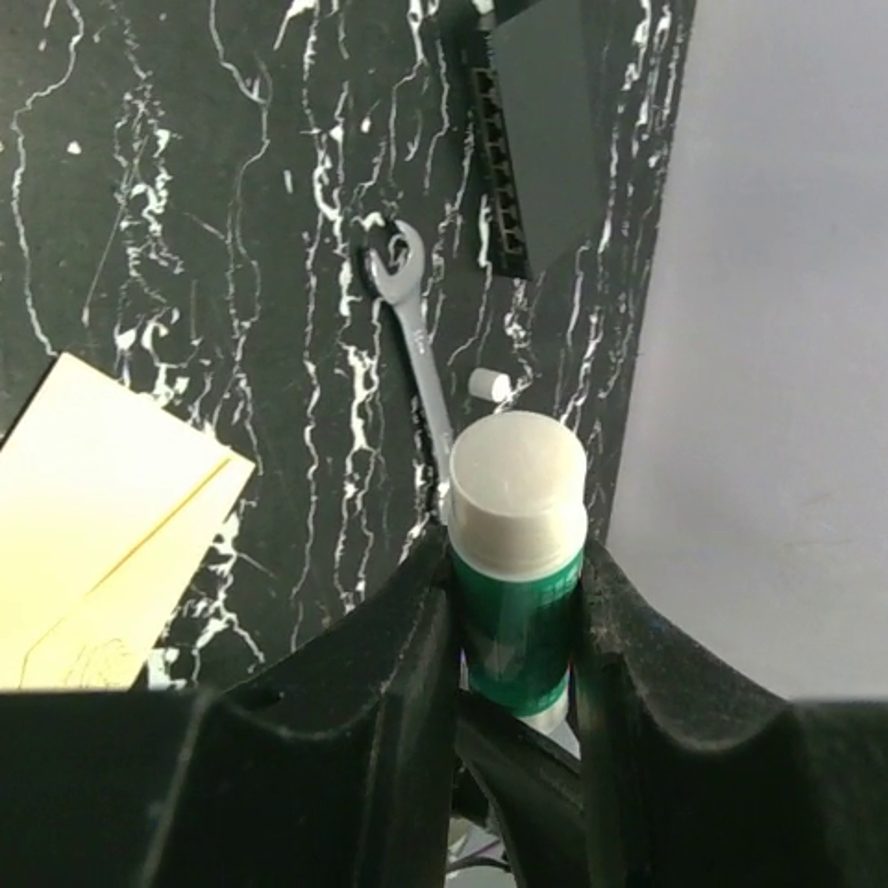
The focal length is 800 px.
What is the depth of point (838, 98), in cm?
69.3
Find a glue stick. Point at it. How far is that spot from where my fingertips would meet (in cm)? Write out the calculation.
Where the fingertips would meet: at (516, 547), depth ≈ 14.9 cm
Glue stick: at (518, 457), depth ≈ 10.2 cm
Forward = object depth - fingertip depth = 10.2 - 14.9 = -4.7 cm
Right of the fingertips ≈ 0.1 cm
Down from the fingertips ≈ -1.7 cm
Straight-line distance = sqrt(forward^2 + right^2 + down^2) = sqrt((-4.7)^2 + 0.1^2 + (-1.7)^2) = 5.0 cm
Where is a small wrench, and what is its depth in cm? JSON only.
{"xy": [398, 285], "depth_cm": 44.8}
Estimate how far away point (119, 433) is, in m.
0.331
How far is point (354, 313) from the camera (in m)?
0.435
